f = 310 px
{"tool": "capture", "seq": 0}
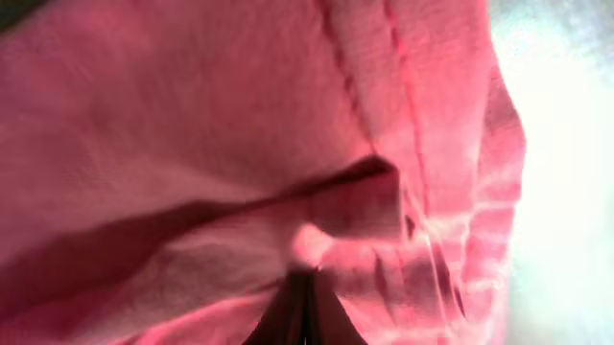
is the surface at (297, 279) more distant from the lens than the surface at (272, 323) yes
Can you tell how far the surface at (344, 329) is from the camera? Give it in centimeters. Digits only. 6.0
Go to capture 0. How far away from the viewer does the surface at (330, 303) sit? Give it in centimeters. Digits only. 7.1
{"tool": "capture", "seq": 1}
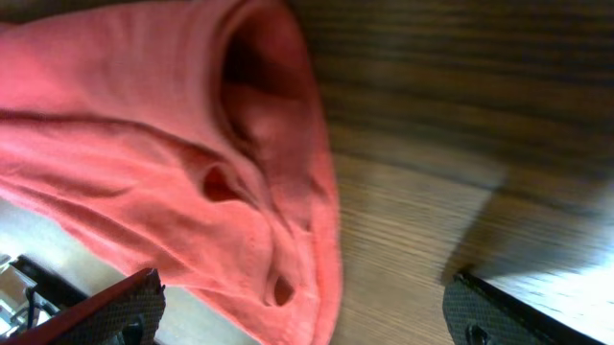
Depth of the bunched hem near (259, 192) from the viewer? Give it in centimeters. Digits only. 10.4
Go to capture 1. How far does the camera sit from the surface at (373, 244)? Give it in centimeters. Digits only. 10.8
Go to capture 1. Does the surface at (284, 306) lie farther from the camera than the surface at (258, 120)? yes
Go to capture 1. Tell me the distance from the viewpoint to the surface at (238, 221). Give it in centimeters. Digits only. 12.6
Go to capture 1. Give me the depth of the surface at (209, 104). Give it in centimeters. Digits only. 9.3
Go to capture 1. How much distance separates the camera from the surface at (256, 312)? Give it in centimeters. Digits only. 16.1
